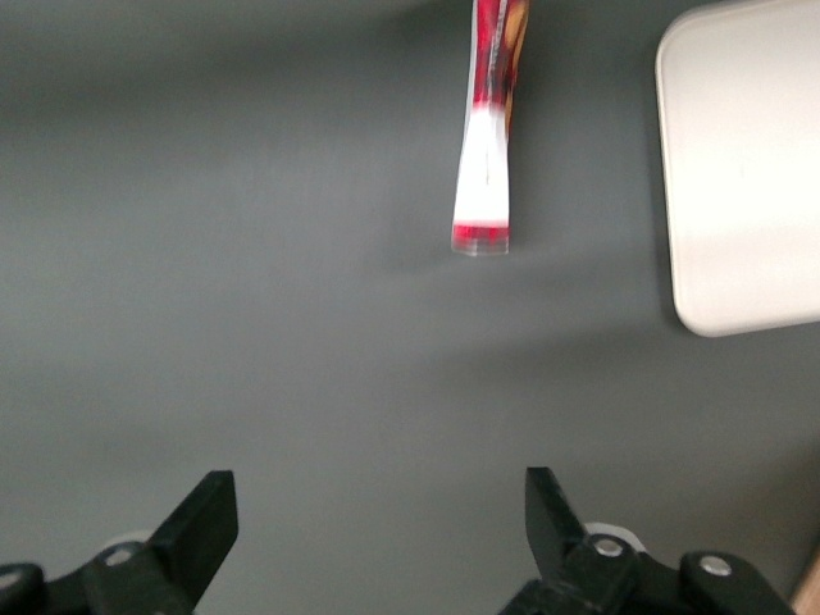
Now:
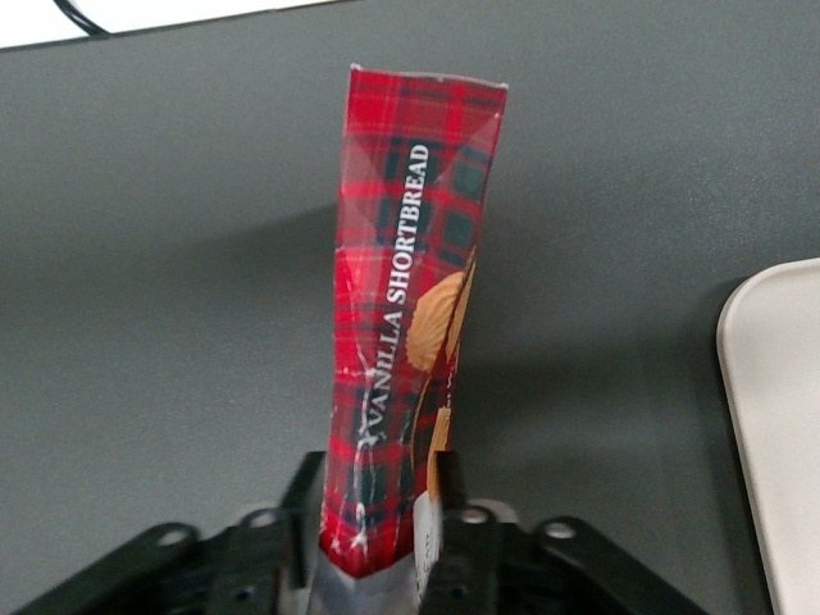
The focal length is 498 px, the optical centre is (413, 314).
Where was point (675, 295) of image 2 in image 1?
[638, 43]
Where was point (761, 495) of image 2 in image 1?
[669, 151]
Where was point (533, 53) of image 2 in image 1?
out of view
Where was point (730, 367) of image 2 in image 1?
[662, 83]
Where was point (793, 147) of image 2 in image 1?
out of view
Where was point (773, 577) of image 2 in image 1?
[668, 191]
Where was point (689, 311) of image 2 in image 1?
[645, 53]
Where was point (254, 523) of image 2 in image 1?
on the gripper
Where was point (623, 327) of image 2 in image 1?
[606, 63]
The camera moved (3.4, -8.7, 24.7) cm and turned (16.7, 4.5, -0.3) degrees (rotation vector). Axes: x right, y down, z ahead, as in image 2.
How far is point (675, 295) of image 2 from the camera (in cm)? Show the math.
In image 1: (638, 43)
Lens distortion: small
Without the rotation = (638, 43) rotated by (-16.7, -4.5, 0.3) degrees = (573, 215)
Parallax in x = 573 − 675 = -102 px
Pixels from centre = 573 − 413 = 160 px
Depth = (focal length × move right − pixels from centre × move ahead) ÷ parallax = (498 × 3.4 − 160 × 24.7) ÷ (-102) = (1693.2 − 3952) ÷ (-102) = -2258.8 ÷ (-102) = 22.1 cm
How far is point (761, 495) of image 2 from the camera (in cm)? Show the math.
In image 1: (669, 151)
Lens distortion: small
Without the rotation = (669, 151) rotated by (-16.7, -4.5, 0.3) degrees = (611, 306)
Parallax in y = 306 − 495 = -189 px
Pixels from centre = 306 − 314 = -8 px
Depth = (focal length × move down − pixels from centre × move ahead) ÷ parallax = (498 × (-8.7) − (-8) × 24.7) ÷ (-189) = (-4332.6 − (-197.6)) ÷ (-189) = -4135 ÷ (-189) = 21.9 cm
